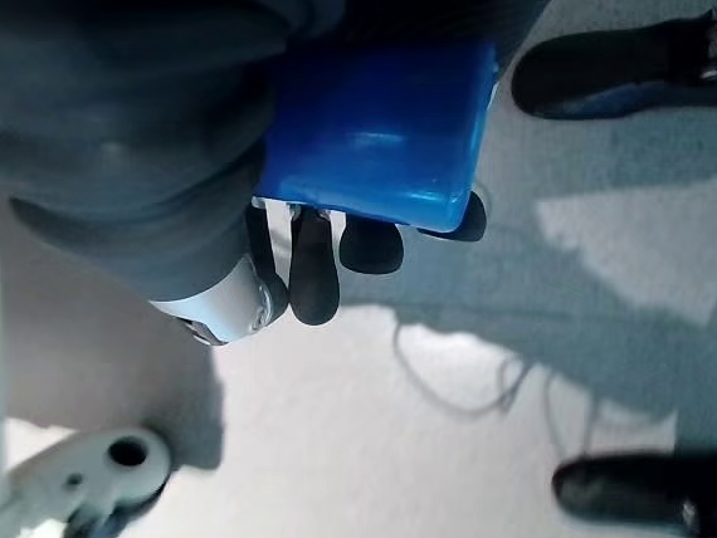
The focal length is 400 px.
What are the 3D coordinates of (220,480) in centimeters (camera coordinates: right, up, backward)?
(-16.9, -26.1, -46.9)

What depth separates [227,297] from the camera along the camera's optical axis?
93 millimetres

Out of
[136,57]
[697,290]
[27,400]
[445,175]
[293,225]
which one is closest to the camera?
[136,57]

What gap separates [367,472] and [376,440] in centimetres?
3.8

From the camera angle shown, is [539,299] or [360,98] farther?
[539,299]

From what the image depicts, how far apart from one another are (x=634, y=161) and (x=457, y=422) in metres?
0.307

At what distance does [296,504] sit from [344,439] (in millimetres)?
101

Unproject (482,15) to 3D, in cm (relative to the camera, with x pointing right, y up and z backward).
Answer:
(2.5, 5.2, -8.6)

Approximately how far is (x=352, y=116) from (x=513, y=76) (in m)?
0.396

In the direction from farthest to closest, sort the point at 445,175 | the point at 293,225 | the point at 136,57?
the point at 293,225
the point at 445,175
the point at 136,57

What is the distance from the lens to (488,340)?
1.388ft

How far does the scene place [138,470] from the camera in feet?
1.419

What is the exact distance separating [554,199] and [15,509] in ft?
1.953

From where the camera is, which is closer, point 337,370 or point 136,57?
point 136,57

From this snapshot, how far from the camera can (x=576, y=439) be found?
16.30 inches

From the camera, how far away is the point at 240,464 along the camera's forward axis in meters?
0.464

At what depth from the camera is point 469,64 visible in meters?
0.082

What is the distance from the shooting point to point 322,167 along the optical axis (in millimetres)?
90

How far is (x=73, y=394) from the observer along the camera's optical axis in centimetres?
49.9

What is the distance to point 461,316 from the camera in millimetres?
427

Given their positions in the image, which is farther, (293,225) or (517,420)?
(517,420)

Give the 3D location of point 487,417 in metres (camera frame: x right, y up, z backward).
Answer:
(0.133, -0.156, -0.424)
